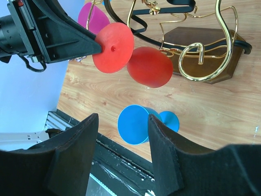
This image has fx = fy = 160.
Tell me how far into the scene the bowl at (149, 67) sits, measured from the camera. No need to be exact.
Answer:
The depth is 28 centimetres.
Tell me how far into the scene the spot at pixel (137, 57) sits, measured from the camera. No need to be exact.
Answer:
The depth is 28 centimetres.
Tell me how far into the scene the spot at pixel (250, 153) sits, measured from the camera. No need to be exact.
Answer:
The depth is 3 centimetres.
